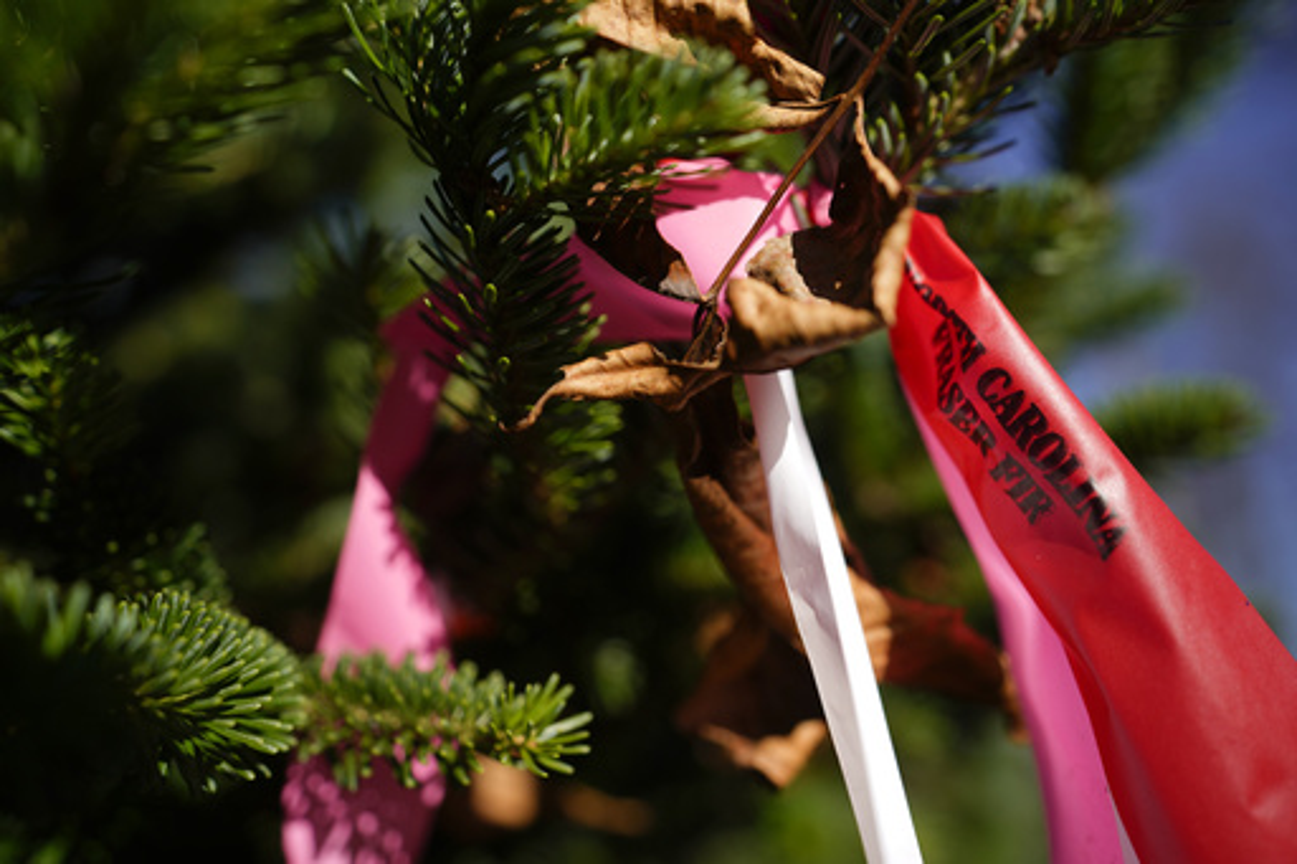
range to the curled dry leaf at 773,622 ... 10 inches
farther from viewpoint the pink ribbon at 398,573 vs the point at 659,561 ... The point at 659,561
greater camera distance (the white ribbon at 832,624, the point at 459,457) ... The point at 459,457
est. distance the curled dry leaf at 773,622 to the point at 459,457 ... 4 inches
distance from camera to the conifer sprig at 434,720 ... 9 inches
